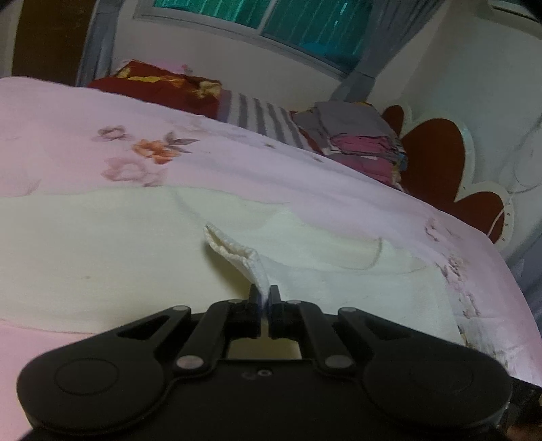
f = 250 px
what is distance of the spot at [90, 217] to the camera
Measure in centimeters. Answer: Depth: 17.1 centimeters.
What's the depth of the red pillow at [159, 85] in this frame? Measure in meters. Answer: Its depth is about 0.863 meters.
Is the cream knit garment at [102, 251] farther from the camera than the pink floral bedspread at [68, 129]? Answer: no
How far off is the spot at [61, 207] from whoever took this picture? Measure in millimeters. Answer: Somewhere near 162 millimeters.
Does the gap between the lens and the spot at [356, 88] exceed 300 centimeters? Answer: no
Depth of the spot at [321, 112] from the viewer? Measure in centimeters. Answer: Somewhere near 142.3 centimeters.
